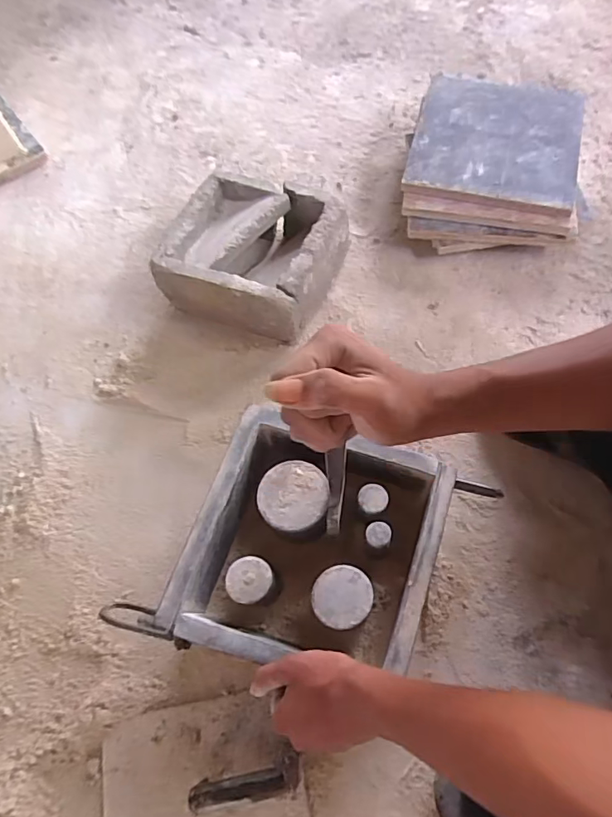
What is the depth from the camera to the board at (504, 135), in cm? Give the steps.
Edge pixels: (415, 127), (579, 156)
Physical span parallel to the image plane ≈ 25.7 cm
Span in pixels = √((579 - 415)² + (156 - 127)²) = 167 px
Focal length ≈ 490 px
Distance = focal length × physical span / span in pixels = 490 × 25.7 / 167 = 75.4 cm
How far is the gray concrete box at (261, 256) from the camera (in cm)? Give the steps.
Edge pixels: (170, 225), (335, 278)
Physical span parallel to the image plane ≈ 24.9 cm
Span in pixels = √((335 - 170)² + (278 - 225)²) = 173 px
Distance = focal length × physical span / span in pixels = 490 × 24.9 / 173 = 70.5 cm
